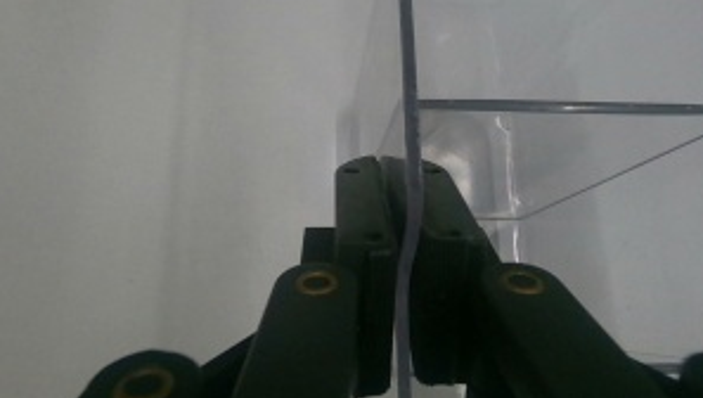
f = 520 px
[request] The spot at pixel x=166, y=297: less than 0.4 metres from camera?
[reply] yes
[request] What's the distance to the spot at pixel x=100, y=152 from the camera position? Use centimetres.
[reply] 17.0 centimetres
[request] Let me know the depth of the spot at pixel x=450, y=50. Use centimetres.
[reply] 20.7 centimetres
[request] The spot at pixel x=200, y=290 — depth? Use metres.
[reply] 0.168 metres
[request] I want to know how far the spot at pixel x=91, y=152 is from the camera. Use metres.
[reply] 0.170 metres
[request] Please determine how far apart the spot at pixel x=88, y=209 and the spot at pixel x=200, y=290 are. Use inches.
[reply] 1.8 inches
